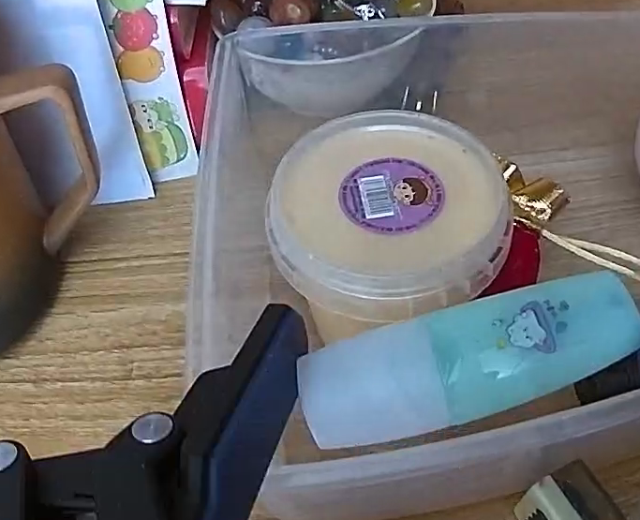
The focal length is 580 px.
Determine whether the spot at (593,501) or the spot at (507,150) is closer to the camera.
(A) the spot at (507,150)
(B) the spot at (593,501)
B
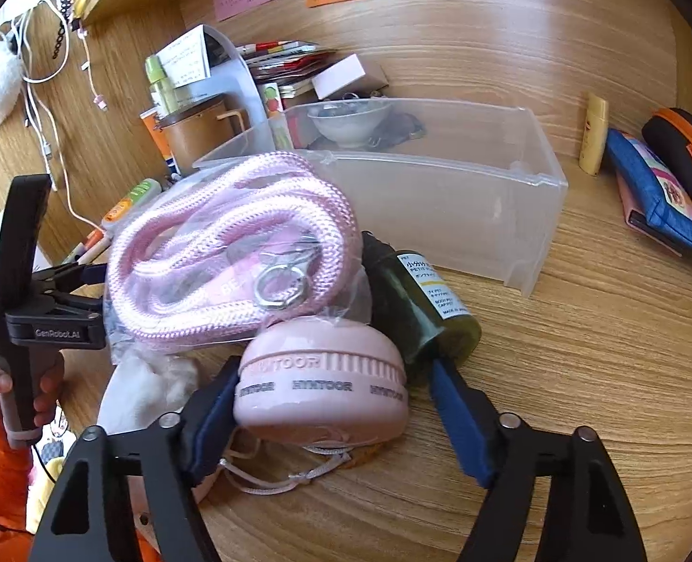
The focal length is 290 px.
Determine whether the spot at (259,325) or the spot at (515,230) is closer to the camera.
(A) the spot at (259,325)
(B) the spot at (515,230)
A
